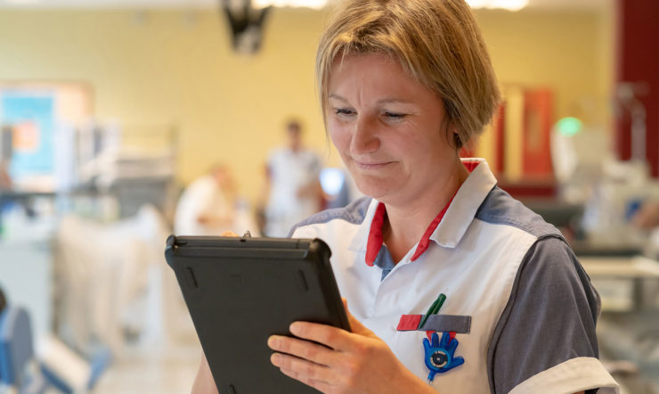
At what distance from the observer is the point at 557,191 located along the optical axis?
650cm

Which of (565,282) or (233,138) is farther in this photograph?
(233,138)

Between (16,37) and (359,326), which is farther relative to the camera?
(16,37)

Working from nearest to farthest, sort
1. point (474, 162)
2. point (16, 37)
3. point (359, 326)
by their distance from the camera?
point (359, 326)
point (474, 162)
point (16, 37)

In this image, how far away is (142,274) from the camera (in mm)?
4898

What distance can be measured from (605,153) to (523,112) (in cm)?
661

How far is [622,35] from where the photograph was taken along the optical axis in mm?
7488

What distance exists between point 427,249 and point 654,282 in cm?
263

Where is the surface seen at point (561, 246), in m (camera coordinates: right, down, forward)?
(0.28, 0.06, 0.93)

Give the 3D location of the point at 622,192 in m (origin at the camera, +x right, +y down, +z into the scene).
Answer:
(1.80, -0.02, 4.66)

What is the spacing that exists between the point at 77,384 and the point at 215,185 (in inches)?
128

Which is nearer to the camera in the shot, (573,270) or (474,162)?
(573,270)

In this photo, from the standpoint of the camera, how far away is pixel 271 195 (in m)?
7.88

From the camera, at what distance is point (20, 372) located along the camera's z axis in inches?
76.3

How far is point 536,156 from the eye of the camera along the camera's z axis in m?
11.0

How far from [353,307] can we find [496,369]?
0.24m

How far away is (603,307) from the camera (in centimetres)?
322

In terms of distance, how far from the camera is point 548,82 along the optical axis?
439 inches

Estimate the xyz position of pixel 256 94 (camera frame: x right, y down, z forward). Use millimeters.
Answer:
(-1060, -1472, 10930)

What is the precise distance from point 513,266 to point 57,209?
16.5 feet

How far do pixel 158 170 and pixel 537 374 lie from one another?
5927 mm

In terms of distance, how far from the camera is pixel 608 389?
2.96 feet

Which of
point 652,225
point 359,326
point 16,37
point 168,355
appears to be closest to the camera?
point 359,326
